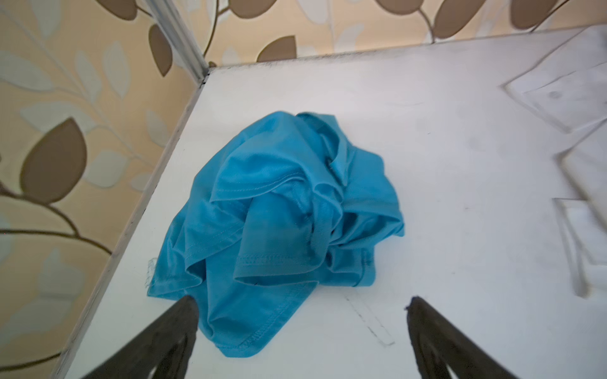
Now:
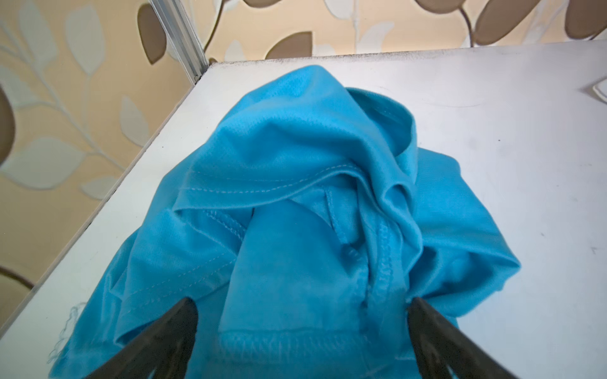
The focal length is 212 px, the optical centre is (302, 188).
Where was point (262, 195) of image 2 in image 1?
[255, 191]
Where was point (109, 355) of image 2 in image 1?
[180, 281]
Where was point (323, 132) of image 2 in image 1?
[282, 159]
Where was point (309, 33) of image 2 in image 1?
[293, 37]
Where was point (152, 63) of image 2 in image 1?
[163, 75]
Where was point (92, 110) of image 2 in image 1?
[128, 124]
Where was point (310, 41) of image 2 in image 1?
[294, 44]
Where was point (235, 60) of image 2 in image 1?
[231, 62]
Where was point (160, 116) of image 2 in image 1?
[175, 119]
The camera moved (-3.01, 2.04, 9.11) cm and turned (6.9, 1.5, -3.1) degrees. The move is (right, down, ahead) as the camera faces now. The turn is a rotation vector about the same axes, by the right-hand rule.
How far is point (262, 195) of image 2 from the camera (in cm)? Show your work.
Match in image 1: (255, 191)
Lens distortion: small
Corrected for the turn = (255, 191) rotated by (-6.9, -1.5, 3.1) degrees = (248, 214)
Shift in y = 214 - 195 = 19 px
Pixels from centre = 214 - 188 = 26 px
Depth = (focal length * move down - pixels from centre * move ahead) / shift = (212 * 2.04 - 26 * 9.11) / 19 = (432.48 - 236.86) / 19 = 195.62 / 19 = 10.3 cm
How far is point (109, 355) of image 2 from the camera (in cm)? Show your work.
Match in image 1: (180, 281)
Lens distortion: small, but non-square pixels can throw off triangulation
Estimated depth ~ 13.6 cm
